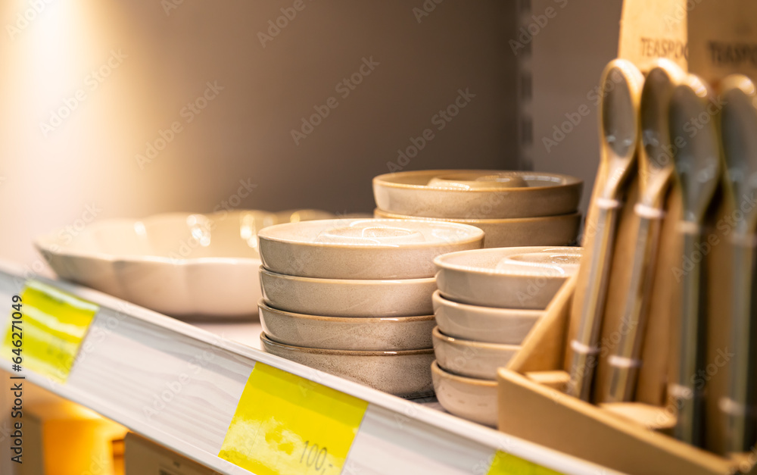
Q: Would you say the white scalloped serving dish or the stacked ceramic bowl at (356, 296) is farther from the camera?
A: white scalloped serving dish
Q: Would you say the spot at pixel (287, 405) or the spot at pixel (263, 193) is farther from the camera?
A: spot at pixel (263, 193)
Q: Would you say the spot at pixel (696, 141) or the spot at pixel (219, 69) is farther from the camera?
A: spot at pixel (219, 69)
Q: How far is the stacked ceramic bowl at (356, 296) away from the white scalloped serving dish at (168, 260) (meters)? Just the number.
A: 0.204
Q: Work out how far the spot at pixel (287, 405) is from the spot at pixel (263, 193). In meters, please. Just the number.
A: 0.448
